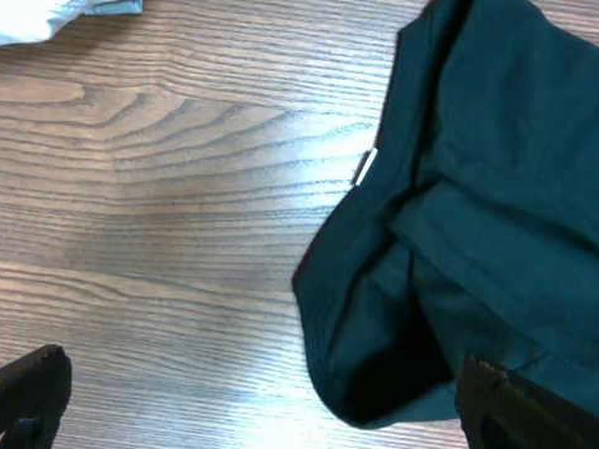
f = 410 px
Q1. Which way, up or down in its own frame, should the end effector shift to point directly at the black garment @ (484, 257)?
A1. Down

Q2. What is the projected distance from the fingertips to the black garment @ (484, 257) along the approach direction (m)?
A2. 0.160 metres

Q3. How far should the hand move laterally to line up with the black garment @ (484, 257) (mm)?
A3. Right: 145 millimetres

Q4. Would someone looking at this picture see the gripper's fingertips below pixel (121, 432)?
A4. No

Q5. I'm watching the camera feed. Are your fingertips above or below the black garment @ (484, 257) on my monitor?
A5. Below

